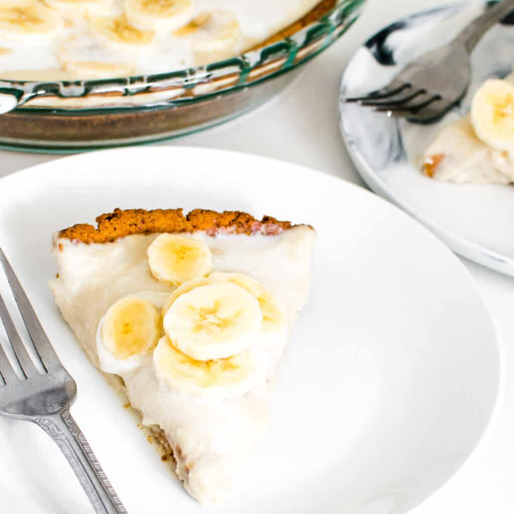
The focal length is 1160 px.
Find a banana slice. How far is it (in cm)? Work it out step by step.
Location: (202, 372)
Opposite edges: (153, 364), (253, 382)
Span in pixels = √((253 - 153)² + (382 - 364)²) = 102 px
Physical span ≈ 3.2 cm
Distance from the camera = focal length · physical span / span in pixels = 1160 · 3.2 / 102 = 36.4 cm
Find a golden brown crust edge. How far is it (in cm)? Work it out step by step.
Location: (171, 225)
Opposite edges: (58, 233), (293, 225)
Span in pixels = √((293 - 58)² + (233 - 225)²) = 235 px
Physical span ≈ 8.5 cm
Distance from the camera = focal length · physical span / span in pixels = 1160 · 8.5 / 235 = 42.0 cm
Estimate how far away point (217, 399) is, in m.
0.365
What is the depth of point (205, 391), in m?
0.361
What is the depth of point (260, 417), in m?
0.369
